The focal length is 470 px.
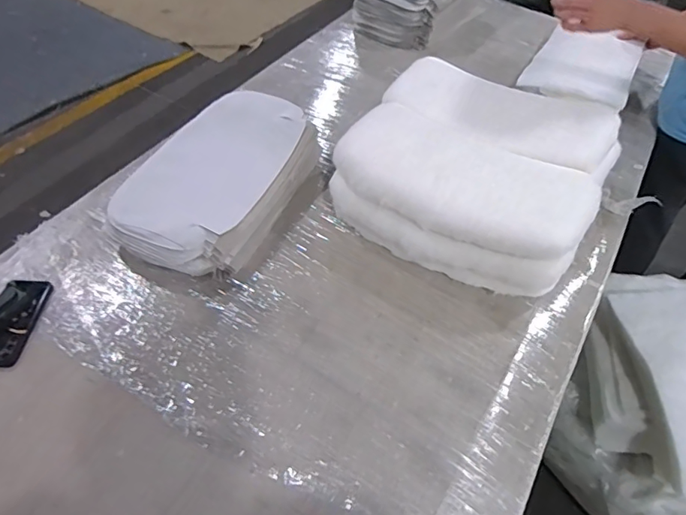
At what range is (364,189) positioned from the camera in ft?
2.856

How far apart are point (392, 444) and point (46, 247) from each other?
0.739 meters

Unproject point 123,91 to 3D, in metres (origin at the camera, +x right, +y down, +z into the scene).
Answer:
(-1.180, -0.889, 2.551)

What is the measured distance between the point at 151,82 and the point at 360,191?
2.197m

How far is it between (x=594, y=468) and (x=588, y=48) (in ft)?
3.866

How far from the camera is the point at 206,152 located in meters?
0.979

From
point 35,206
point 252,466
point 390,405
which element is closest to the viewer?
point 252,466

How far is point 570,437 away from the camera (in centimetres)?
123.7

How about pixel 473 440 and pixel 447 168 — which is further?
pixel 447 168

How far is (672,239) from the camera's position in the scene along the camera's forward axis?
5.617 ft

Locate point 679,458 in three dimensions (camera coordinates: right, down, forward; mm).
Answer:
(713, 425, 1005)

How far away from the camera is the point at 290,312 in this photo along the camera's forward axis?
2.803 ft

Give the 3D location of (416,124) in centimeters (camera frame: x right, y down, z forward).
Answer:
(14.8, -26.5, 95.1)

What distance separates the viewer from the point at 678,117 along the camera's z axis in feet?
3.819

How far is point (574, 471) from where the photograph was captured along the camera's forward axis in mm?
1253

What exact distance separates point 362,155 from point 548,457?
39.60 inches

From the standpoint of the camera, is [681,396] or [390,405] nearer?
[390,405]

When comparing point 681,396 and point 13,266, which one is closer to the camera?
point 13,266

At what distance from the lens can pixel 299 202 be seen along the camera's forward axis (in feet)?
3.358

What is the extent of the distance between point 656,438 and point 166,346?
108.2 centimetres

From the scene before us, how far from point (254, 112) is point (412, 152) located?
0.373 meters

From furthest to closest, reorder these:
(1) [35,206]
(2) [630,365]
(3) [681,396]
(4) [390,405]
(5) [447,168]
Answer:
(1) [35,206], (2) [630,365], (3) [681,396], (5) [447,168], (4) [390,405]

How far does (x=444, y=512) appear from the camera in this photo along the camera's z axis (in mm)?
662
